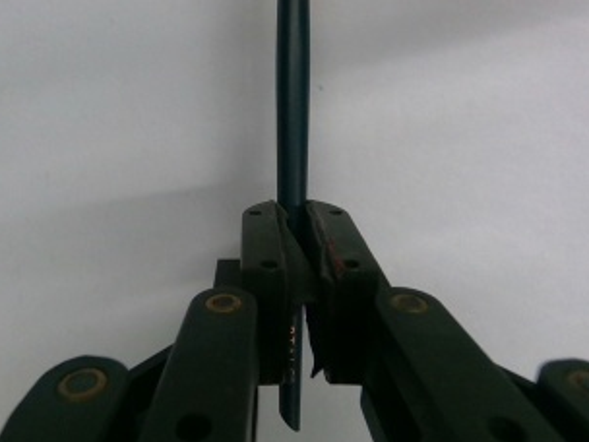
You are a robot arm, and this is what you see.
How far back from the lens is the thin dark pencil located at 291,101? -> About 3.4in from the camera.
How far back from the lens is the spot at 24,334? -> About 4.2in from the camera.
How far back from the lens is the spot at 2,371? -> About 4.2in from the camera.
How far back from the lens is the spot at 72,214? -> About 4.3in from the camera.
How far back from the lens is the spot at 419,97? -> About 5.2in from the camera.
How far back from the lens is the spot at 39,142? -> About 4.2in from the camera.
